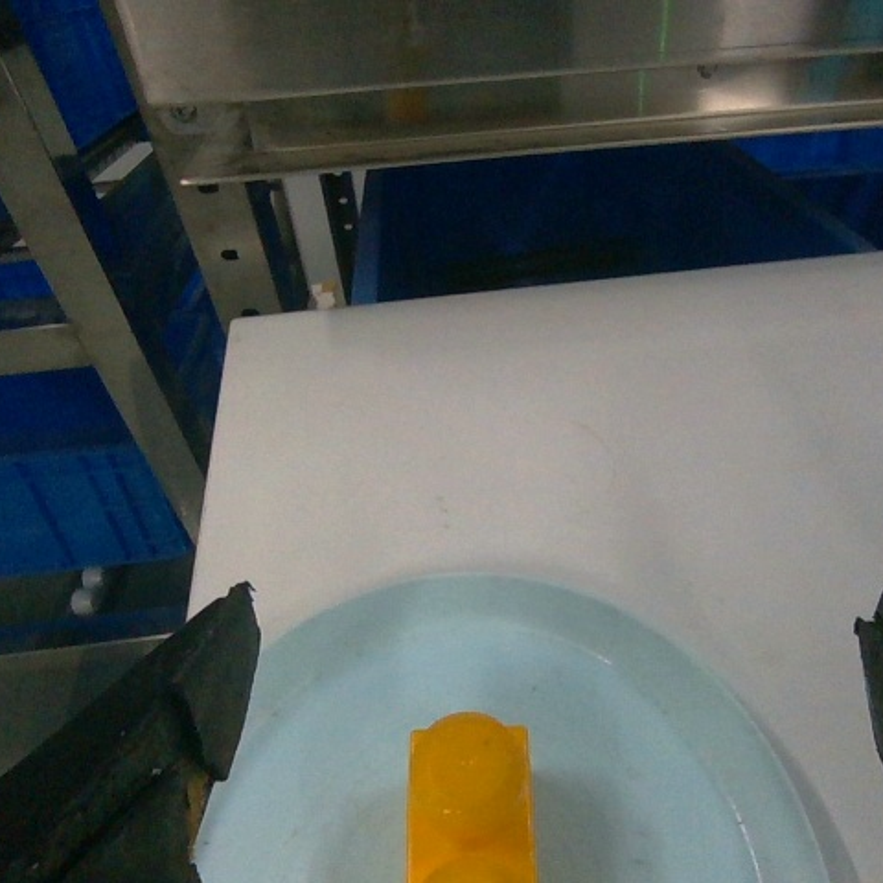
The separation between the fingertips and the yellow block seen at <466, 801> measures 3.5 inches.
